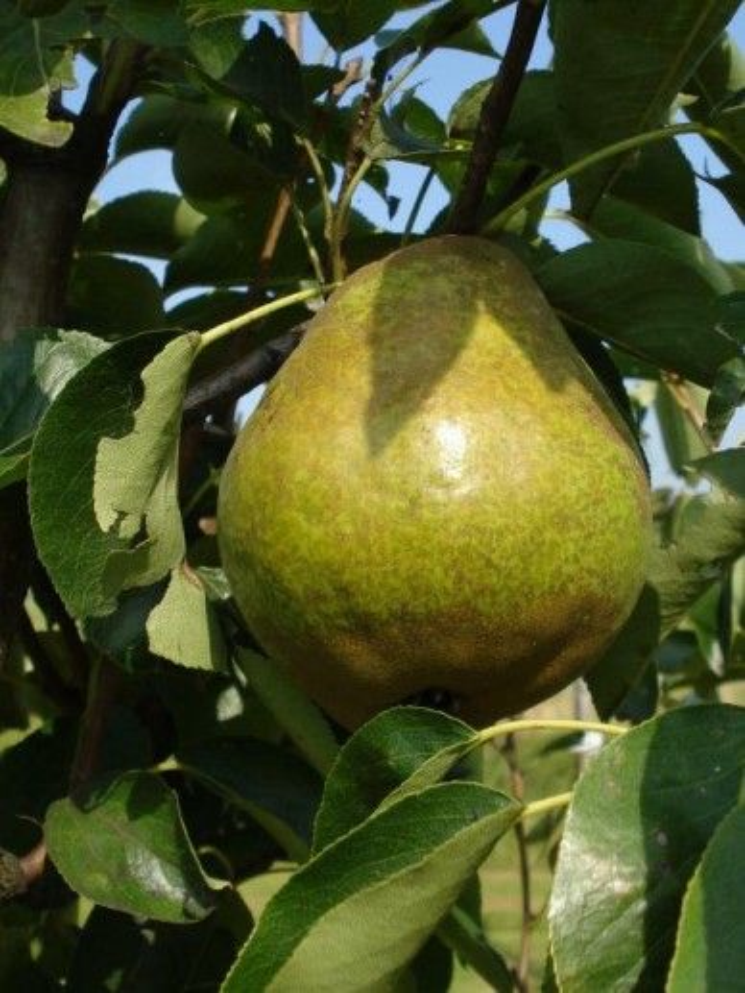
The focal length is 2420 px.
Camera-to-pear at (434, 494) range? I need it in cm. A rough figure will do. Leave out the unit.
Answer:
45
I'd like the distance from the camera to the green leaf at (112, 473). I need it in cm. A rough figure will do. Leave out the unit.
Answer:
46
How far from the camera would you say the surface at (550, 567) is? I need it in cm. A rough figure will do. Leave out the unit.
Answer:
45
Estimate depth: the surface at (423, 634). I need it in cm. A rough figure will do. Leave out the unit.
Answer:
45
Depth estimate for the surface at (27, 383), please. I need it in cm. A rough figure will do. Leave out the unit.
Answer:
51
Would the surface at (678, 788) be more than 30 centimeters from the camera in this shot? Return a boolean.
Answer:
True
